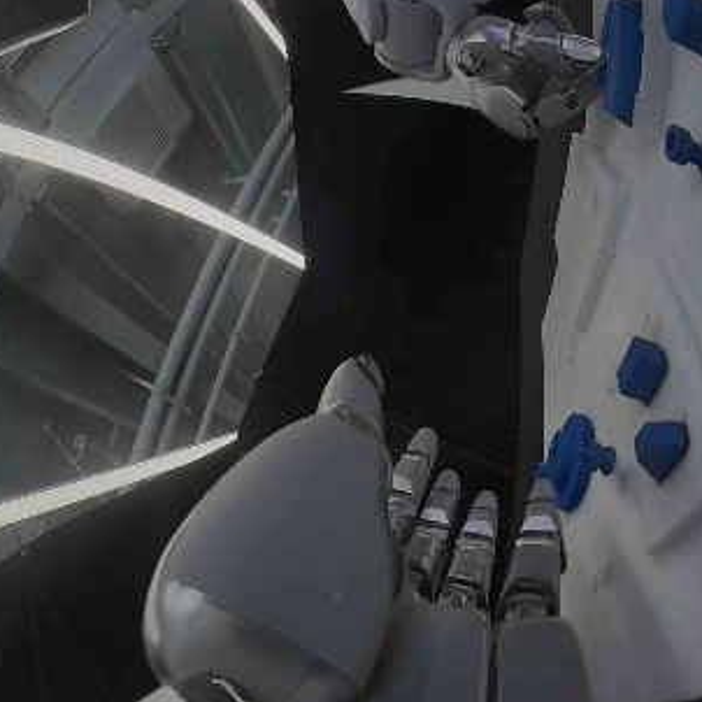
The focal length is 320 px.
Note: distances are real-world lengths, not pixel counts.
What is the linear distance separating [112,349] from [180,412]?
62.7 centimetres

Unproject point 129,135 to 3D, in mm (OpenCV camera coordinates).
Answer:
(-1558, -1304, 1733)

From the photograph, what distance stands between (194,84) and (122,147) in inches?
28.62

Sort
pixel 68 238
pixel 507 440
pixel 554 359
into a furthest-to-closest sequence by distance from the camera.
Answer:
pixel 68 238, pixel 507 440, pixel 554 359

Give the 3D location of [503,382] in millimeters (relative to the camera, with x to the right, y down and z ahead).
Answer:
(626, 92, 1205)

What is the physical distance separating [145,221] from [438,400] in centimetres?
217.0

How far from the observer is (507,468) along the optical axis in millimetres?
1077

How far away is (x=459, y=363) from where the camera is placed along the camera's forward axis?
1.33 meters

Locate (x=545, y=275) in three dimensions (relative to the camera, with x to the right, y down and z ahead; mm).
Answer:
(280, -92, 405)

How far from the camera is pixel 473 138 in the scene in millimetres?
1178

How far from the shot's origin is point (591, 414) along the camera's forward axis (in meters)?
0.19

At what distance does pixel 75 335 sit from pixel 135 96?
1463 millimetres

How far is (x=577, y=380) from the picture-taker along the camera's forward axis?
0.22 metres

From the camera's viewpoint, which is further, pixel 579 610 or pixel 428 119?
pixel 428 119

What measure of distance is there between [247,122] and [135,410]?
2.17 meters

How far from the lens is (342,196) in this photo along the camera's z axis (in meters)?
1.54

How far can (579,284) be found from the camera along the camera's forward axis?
22.1 centimetres

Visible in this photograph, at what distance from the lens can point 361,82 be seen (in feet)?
3.98

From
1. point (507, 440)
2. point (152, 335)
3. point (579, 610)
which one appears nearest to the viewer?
point (579, 610)

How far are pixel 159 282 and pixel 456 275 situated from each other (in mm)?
2073

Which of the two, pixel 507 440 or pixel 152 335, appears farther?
pixel 152 335

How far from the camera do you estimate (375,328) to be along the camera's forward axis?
150.5 cm

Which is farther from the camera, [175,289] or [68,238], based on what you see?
[175,289]
